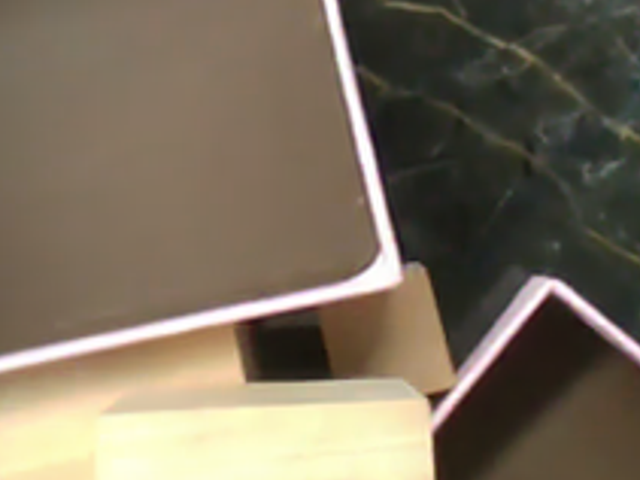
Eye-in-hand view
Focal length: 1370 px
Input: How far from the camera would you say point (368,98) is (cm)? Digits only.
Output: 36.2
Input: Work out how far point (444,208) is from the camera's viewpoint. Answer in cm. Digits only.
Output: 36.3
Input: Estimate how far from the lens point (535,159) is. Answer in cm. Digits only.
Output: 36.2
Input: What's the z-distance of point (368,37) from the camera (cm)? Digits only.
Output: 36.2
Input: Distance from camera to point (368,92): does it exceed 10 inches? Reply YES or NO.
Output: YES.
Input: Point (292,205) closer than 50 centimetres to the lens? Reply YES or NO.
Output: YES.
